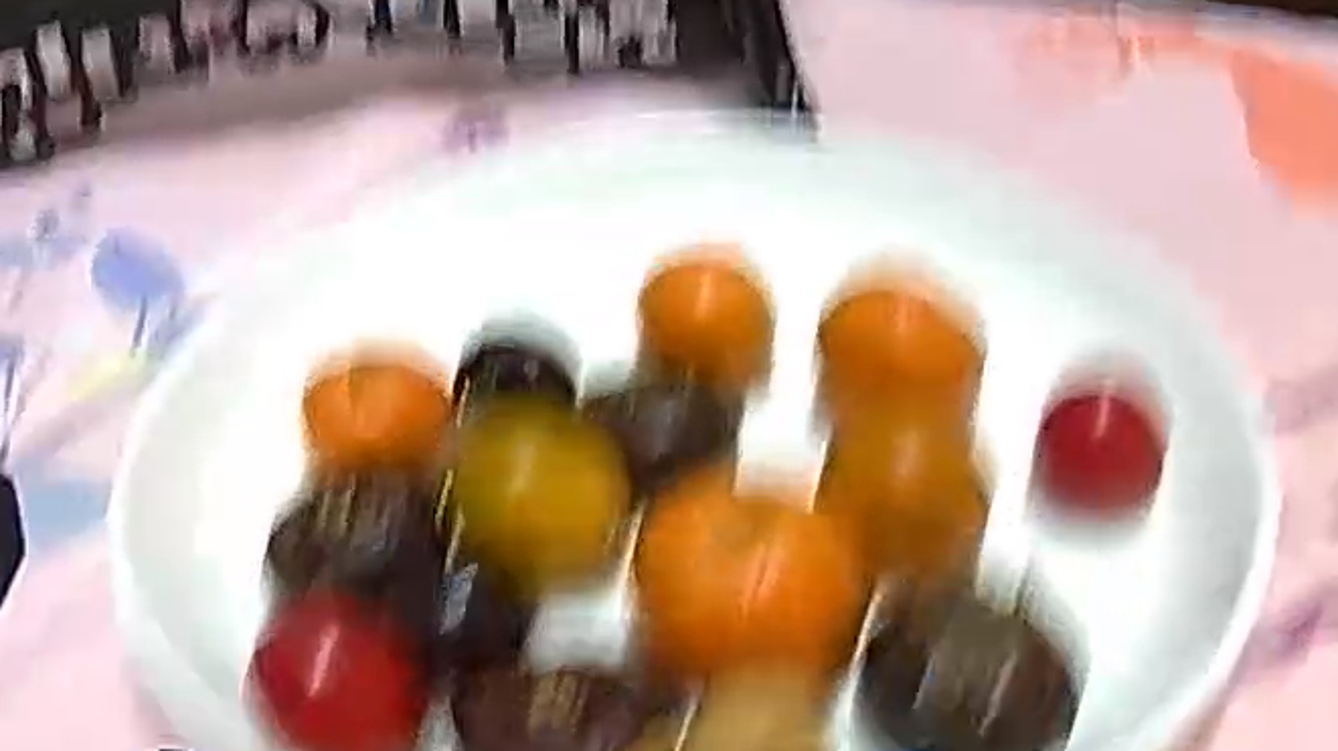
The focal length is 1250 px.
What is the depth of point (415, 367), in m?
0.290
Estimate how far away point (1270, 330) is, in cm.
32.0
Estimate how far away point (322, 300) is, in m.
0.338
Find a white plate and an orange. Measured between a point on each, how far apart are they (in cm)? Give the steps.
White plate: at (551, 229), depth ≈ 36.3 cm
Orange: at (741, 577), depth ≈ 22.2 cm
Offset in the image plane ≈ 9.5 cm
Depth offset = 36.3 - 22.2 = 14.1 cm
Total distance = sqrt(offset in the image plane^2 + depth offset^2) = sqrt(9.5^2 + 14.1^2) = 17.0 cm
